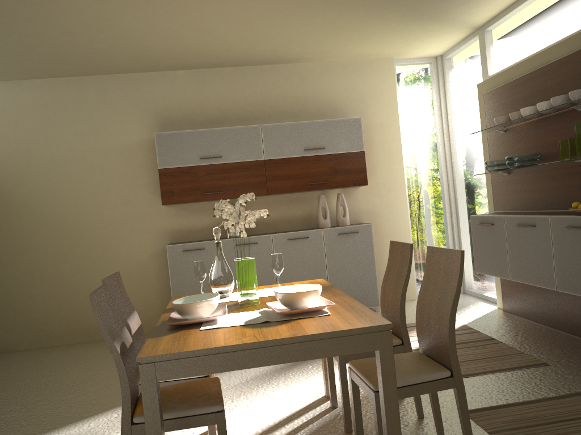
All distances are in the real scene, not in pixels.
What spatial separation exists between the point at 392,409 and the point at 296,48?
4295mm

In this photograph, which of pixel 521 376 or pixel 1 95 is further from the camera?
pixel 1 95

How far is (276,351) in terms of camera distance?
6.42 ft

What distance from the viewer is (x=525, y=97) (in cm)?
447

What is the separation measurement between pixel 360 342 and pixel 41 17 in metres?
3.67

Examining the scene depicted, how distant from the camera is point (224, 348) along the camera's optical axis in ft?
6.32

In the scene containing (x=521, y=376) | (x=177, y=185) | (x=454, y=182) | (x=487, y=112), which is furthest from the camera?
(x=454, y=182)

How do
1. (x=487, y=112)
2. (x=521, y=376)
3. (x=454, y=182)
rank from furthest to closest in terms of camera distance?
(x=454, y=182) → (x=487, y=112) → (x=521, y=376)

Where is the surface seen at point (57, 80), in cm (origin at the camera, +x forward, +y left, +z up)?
(562, 261, 154)

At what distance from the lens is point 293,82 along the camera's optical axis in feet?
19.6

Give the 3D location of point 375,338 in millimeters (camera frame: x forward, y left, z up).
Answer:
(2013, -342, -485)

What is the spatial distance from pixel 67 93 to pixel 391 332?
16.4 feet

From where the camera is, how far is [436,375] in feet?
7.51

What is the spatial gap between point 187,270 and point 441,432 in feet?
11.4

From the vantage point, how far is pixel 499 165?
455 centimetres

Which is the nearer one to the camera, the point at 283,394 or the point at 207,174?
the point at 283,394

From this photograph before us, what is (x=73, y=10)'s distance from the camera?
12.9 feet

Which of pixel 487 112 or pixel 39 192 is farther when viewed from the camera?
pixel 39 192

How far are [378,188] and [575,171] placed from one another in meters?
2.48

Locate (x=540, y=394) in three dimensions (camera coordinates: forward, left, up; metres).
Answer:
(3.08, -1.53, -1.08)

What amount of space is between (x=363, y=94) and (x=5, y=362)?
493cm

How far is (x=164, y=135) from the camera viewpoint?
5.45 meters

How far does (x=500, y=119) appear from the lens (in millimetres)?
4522
